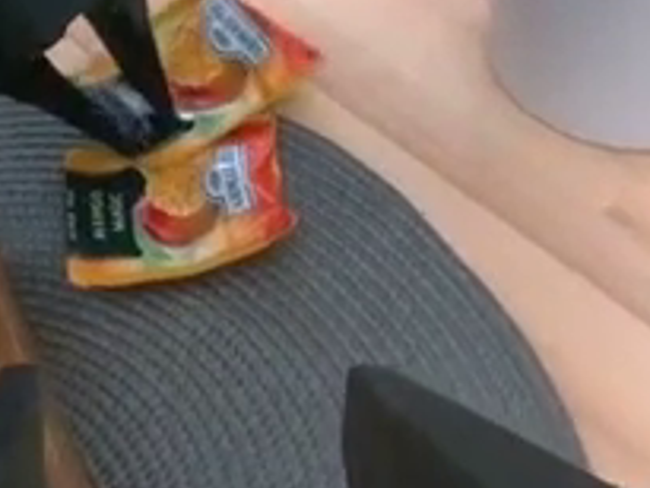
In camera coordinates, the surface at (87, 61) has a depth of 38 centimeters.
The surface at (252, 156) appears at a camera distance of 35 centimeters.
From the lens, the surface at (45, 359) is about 32 centimeters away.
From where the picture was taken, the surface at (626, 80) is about 33 centimeters away.
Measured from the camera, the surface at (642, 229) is 34 centimeters away.
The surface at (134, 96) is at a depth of 34 centimeters.
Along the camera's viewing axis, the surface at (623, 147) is 35 centimeters out.
